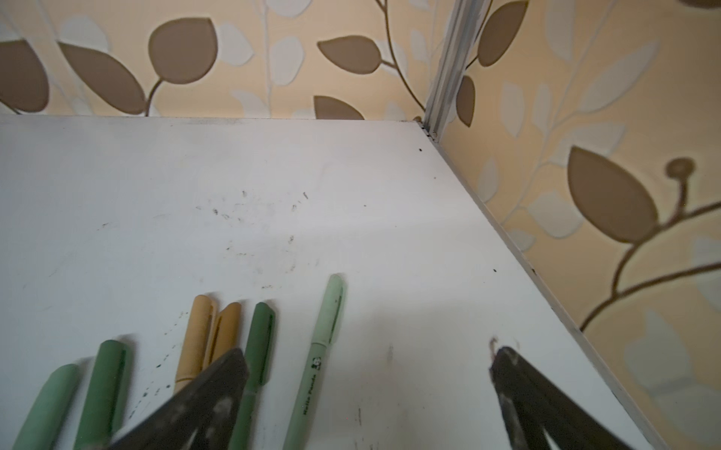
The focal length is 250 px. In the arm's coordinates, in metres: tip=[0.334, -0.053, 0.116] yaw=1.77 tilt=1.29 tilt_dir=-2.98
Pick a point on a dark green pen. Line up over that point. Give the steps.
Dark green pen: at (257, 351)
Spot straight below the gripper: (345, 425)
Error right in the image ≈ -0.065 m
Error up in the image ≈ 0.036 m
Image right, in the arm's axes = (cos(yaw), sin(yaw)) = (cos(1.77), sin(1.77)) = (-0.198, 0.980)
Image up, in the arm's axes = (-sin(yaw), cos(yaw)) = (-0.980, -0.198)
Move = error right × image right + error up × image up = -0.065 × (-0.198, 0.980) + 0.036 × (-0.980, -0.198) = (-0.022, -0.071) m
Target = tip + move = (0.334, -0.053) + (-0.022, -0.071) = (0.312, -0.124) m
Length of the move = √((-0.022)² + (-0.071)²) = 0.074 m
Lined up already (within 0.02 m)? 0.074 ≥ 0.02, so no
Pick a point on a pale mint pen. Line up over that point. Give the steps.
Pale mint pen: at (324, 351)
Spot straight below the gripper: (345, 425)
Error right in the image ≈ -0.019 m
Error up in the image ≈ 0.039 m
Image right, in the arm's axes = (cos(yaw), sin(yaw)) = (cos(1.77), sin(1.77)) = (-0.198, 0.980)
Image up, in the arm's axes = (-sin(yaw), cos(yaw)) = (-0.980, -0.198)
Move = error right × image right + error up × image up = -0.019 × (-0.198, 0.980) + 0.039 × (-0.980, -0.198) = (-0.034, -0.026) m
Target = tip + move = (0.334, -0.053) + (-0.034, -0.026) = (0.300, -0.079) m
Length of the move = √((-0.034)² + (-0.026)²) = 0.043 m
Lined up already (within 0.02 m)? 0.043 ≥ 0.02, so no
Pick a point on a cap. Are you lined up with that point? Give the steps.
Cap: at (199, 323)
Spot straight below the gripper: (345, 425)
Error right in the image ≈ -0.112 m
Error up in the image ≈ 0.052 m
Image right, in the arm's axes = (cos(yaw), sin(yaw)) = (cos(1.77), sin(1.77)) = (-0.198, 0.980)
Image up, in the arm's axes = (-sin(yaw), cos(yaw)) = (-0.980, -0.198)
Move = error right × image right + error up × image up = -0.112 × (-0.198, 0.980) + 0.052 × (-0.980, -0.198) = (-0.029, -0.120) m
Target = tip + move = (0.334, -0.053) + (-0.029, -0.120) = (0.305, -0.173) m
Length of the move = √((-0.029)² + (-0.120)²) = 0.123 m
Lined up (within 0.02 m)? 0.123 ≥ 0.02, so no
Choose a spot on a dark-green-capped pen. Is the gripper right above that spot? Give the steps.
Dark-green-capped pen: at (103, 385)
Spot straight below the gripper: (345, 425)
Error right in the image ≈ -0.152 m
Error up in the image ≈ 0.015 m
Image right, in the arm's axes = (cos(yaw), sin(yaw)) = (cos(1.77), sin(1.77)) = (-0.198, 0.980)
Image up, in the arm's axes = (-sin(yaw), cos(yaw)) = (-0.980, -0.198)
Move = error right × image right + error up × image up = -0.152 × (-0.198, 0.980) + 0.015 × (-0.980, -0.198) = (0.015, -0.152) m
Target = tip + move = (0.334, -0.053) + (0.015, -0.152) = (0.349, -0.205) m
Length of the move = √(0.015² + (-0.152)²) = 0.153 m
Lined up (within 0.02 m)? 0.153 ≥ 0.02, so no
